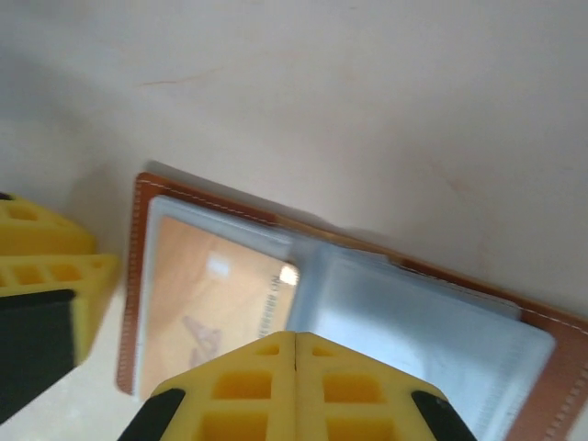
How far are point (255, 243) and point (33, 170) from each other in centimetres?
11.3

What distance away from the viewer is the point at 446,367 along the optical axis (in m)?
0.108

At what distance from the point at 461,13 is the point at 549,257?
0.071 meters

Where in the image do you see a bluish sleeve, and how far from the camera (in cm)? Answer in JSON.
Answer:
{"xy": [432, 322], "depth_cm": 10.8}

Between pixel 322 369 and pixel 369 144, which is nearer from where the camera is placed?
pixel 322 369

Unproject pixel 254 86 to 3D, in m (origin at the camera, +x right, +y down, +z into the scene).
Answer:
(-0.013, -0.044, 0.118)

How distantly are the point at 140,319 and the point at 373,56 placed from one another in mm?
133

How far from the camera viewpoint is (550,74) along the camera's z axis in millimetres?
91

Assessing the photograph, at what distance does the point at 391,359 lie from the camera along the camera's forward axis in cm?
11.3

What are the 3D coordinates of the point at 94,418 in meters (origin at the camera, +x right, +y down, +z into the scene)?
(-0.103, 0.103, 0.186)

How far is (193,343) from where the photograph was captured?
14.1cm

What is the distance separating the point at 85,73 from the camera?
140 millimetres

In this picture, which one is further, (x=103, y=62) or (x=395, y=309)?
(x=103, y=62)

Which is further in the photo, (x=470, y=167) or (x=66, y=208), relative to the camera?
(x=66, y=208)

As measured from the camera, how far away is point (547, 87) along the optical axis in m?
0.092

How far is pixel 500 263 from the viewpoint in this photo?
4.11 inches

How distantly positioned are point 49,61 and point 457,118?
155 mm

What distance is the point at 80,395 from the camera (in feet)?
0.610
